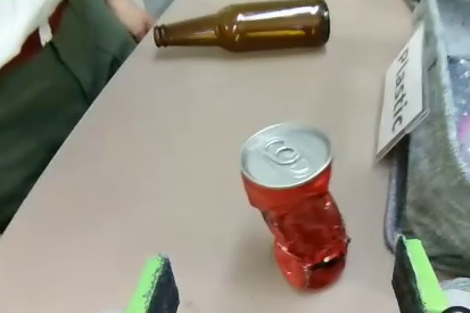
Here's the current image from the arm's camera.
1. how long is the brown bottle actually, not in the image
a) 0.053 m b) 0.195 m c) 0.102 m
b) 0.195 m
